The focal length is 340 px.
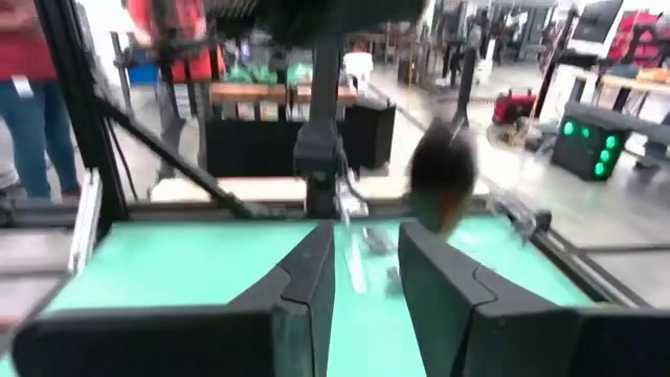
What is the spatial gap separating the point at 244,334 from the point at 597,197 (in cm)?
336.3

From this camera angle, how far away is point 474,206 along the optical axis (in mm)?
670

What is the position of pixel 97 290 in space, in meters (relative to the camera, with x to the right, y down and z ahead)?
(-0.324, 0.142, 0.457)

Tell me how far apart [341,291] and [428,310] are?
1.333ft

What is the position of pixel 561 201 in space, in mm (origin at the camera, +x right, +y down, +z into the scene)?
(1745, 113, 2574)

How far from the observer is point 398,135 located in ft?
11.871

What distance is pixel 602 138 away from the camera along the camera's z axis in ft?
9.070

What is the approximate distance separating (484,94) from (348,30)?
516.6cm

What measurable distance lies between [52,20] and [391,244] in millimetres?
586

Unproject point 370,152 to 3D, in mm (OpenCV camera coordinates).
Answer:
(285, -279, 2724)

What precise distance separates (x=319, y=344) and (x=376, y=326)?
380 mm

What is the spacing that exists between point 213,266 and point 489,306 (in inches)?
19.99

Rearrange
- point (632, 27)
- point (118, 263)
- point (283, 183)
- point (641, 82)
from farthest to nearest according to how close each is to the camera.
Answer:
point (632, 27) > point (641, 82) > point (283, 183) > point (118, 263)

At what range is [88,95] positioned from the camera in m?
0.504

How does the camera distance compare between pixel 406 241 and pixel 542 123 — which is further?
pixel 542 123

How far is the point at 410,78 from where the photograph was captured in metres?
5.015

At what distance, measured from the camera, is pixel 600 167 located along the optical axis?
9.436 ft

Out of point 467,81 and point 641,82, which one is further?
point 467,81

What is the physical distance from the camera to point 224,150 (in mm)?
1852

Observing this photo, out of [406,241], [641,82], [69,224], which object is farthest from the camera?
[641,82]

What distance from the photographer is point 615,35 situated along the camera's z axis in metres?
3.082

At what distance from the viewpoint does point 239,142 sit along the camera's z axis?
1.839m
